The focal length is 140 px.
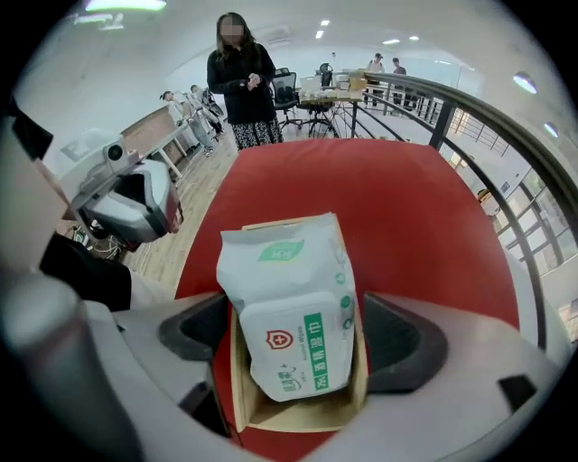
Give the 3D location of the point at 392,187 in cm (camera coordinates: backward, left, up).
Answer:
(-28.4, -25.7, 9.7)

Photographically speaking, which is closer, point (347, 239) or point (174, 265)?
point (347, 239)

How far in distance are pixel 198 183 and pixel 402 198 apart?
252.1 cm

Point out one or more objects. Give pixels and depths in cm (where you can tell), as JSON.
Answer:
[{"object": "bench", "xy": [361, 190], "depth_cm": 28.9}, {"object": "container", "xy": [298, 411]}, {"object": "packet", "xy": [289, 308]}]

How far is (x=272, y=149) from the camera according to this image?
453 mm

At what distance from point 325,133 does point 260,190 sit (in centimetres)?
259.4

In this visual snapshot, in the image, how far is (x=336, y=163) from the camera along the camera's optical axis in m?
0.35

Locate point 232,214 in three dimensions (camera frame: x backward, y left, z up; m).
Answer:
(-0.309, 0.136, 0.028)

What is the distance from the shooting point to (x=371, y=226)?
24.0 centimetres

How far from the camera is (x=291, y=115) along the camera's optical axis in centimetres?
264.0

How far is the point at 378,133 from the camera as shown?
196.4 cm

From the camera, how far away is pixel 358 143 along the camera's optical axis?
0.40 metres

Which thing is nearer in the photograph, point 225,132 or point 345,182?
point 345,182

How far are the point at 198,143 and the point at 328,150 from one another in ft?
14.21

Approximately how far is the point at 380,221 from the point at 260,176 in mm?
325

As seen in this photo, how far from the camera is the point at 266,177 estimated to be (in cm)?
36.4

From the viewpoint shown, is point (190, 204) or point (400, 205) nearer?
point (400, 205)

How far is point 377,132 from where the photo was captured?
198.9 cm
